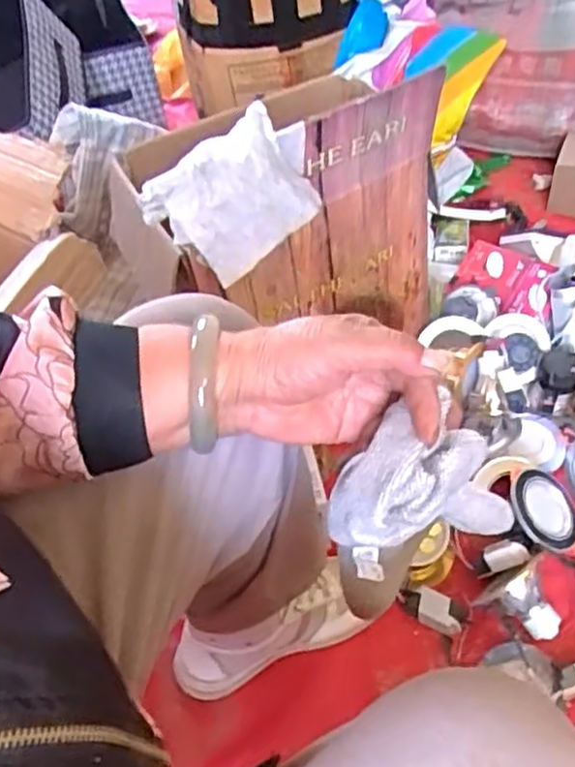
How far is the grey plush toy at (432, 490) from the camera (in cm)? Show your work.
Edge pixels: (326, 516), (488, 452)
Physical span ≈ 9.9 cm
Apparent span = √((488 − 326)² + (516 − 452)²) = 174 px
Focal length ≈ 730 px
Depth = focal length × physical span ÷ apparent span = 730 × 9.9 ÷ 174 = 41.5 cm
